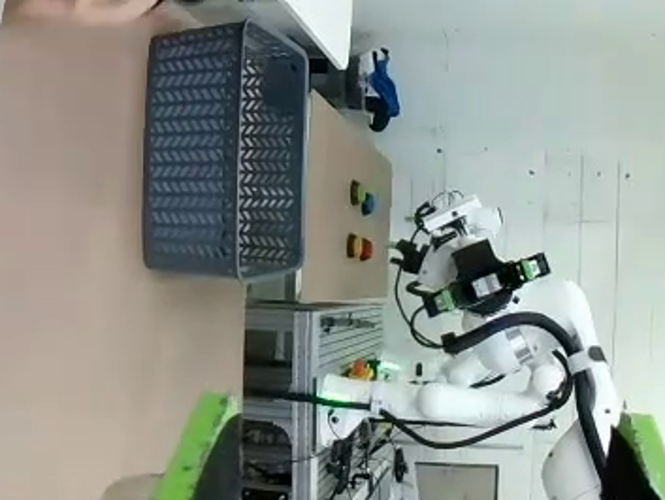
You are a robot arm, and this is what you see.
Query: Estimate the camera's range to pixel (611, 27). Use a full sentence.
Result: From the lens, pixel (611, 27) is about 3125 millimetres away.
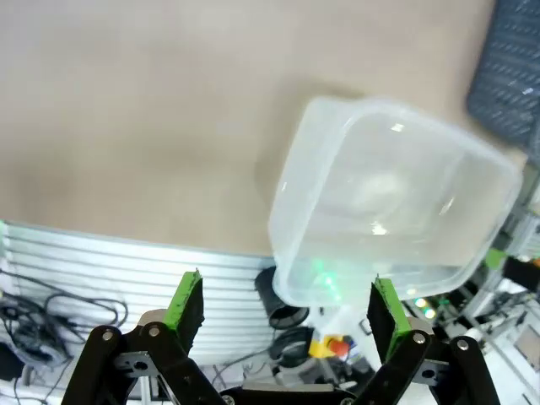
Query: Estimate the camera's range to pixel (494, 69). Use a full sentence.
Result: From the lens, pixel (494, 69) is about 295 millimetres away.
